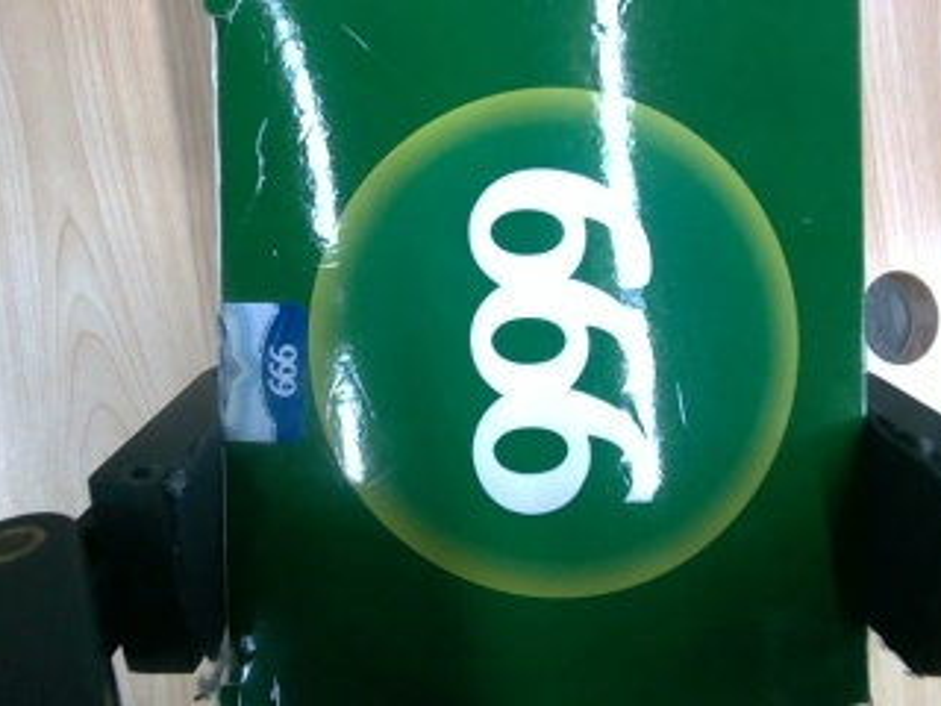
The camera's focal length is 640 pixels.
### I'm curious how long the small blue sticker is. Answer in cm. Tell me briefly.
Probably 1.6 centimetres.

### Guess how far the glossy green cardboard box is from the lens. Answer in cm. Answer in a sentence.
The depth is 7.4 centimetres.

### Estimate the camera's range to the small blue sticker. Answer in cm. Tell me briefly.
Depth: 7.5 centimetres.

